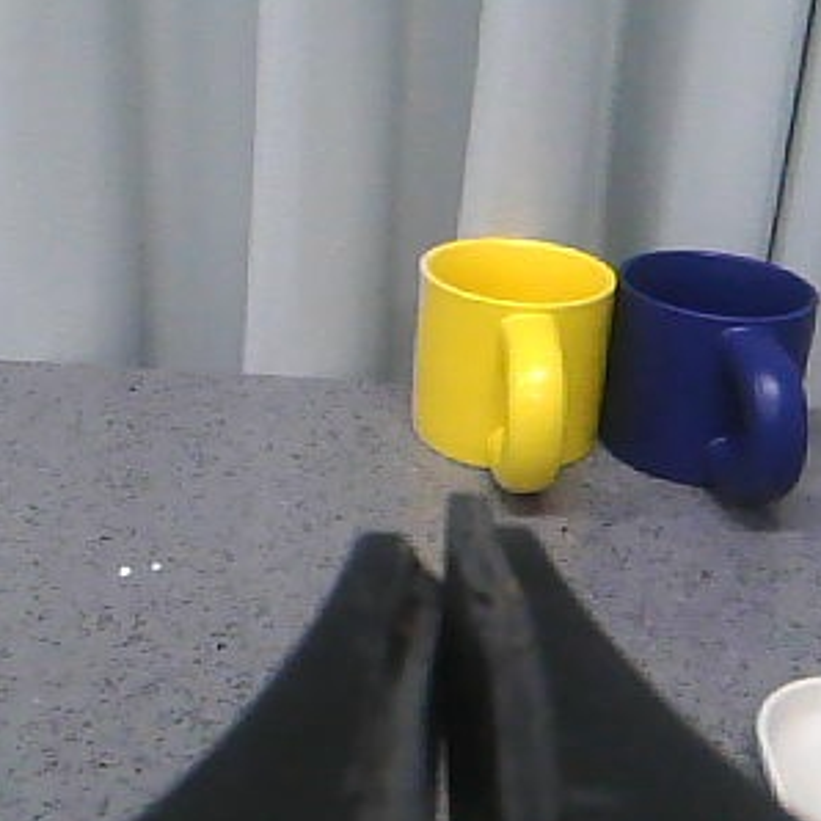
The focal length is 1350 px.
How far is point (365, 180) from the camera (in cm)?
65.4
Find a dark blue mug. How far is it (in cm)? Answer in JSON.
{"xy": [714, 329], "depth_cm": 56.9}
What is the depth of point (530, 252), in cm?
64.6
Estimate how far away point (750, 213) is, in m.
0.646
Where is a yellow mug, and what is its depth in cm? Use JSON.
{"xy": [511, 309], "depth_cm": 57.1}
